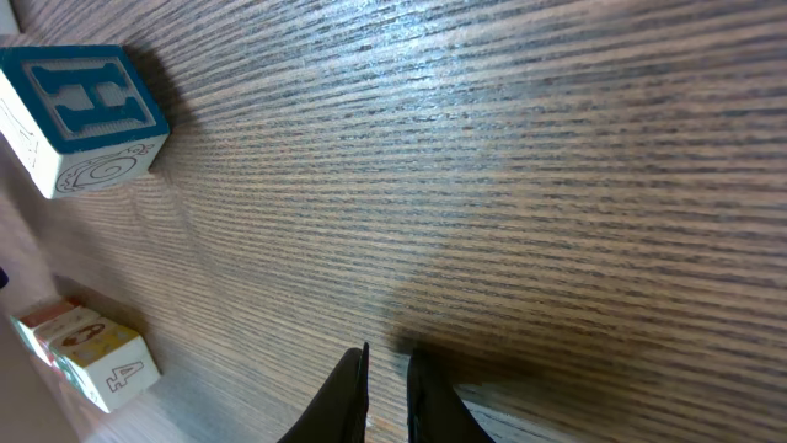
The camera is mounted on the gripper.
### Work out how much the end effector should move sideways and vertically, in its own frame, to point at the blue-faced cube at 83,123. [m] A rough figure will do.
0.08 metres to the left, 0.05 metres up

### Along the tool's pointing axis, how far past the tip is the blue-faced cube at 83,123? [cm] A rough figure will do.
Roughly 3 centimetres

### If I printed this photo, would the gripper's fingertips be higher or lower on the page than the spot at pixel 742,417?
Higher

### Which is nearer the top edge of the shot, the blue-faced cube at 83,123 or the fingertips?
The blue-faced cube at 83,123

